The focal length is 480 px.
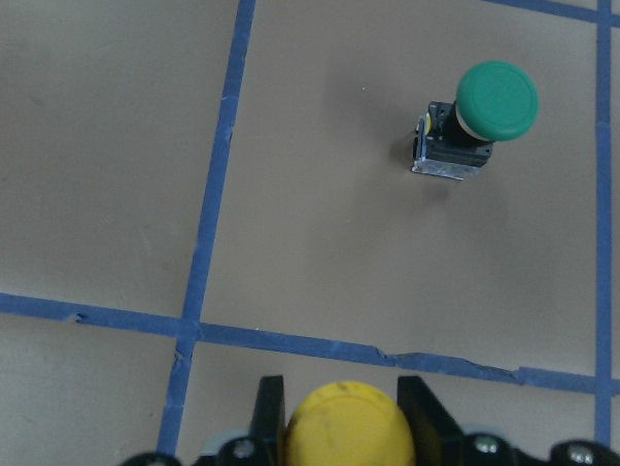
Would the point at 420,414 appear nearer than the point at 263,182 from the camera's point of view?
Yes

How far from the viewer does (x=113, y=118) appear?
0.893 feet

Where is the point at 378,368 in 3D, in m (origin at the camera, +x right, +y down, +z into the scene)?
(0.037, 0.073, 0.259)

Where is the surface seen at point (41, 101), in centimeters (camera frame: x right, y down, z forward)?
(-15.2, -7.5, 27.0)

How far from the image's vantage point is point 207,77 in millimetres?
283

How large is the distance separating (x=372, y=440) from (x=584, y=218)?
228 millimetres

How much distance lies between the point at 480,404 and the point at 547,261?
9.2 centimetres

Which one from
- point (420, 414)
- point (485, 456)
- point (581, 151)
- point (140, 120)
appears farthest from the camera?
point (581, 151)

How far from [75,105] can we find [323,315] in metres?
0.184

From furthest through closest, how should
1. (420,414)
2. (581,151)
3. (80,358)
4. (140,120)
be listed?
(581,151) > (140,120) > (80,358) > (420,414)

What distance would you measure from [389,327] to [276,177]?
105 millimetres

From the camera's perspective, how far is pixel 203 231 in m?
0.264

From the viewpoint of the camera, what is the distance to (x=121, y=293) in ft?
0.830

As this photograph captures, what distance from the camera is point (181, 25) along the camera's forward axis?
28.9cm

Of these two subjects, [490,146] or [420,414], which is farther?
[490,146]

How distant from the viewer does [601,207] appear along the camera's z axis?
11.52 inches

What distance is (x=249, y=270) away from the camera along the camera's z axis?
0.861 ft

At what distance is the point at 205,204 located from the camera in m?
0.268

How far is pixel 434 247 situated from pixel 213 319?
0.130 meters

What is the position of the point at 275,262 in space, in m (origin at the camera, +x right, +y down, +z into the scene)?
(-0.019, 0.016, 0.265)

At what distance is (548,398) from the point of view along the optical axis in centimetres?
26.5

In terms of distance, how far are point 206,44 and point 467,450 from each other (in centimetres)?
26.1

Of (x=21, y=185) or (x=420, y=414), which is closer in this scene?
(x=420, y=414)
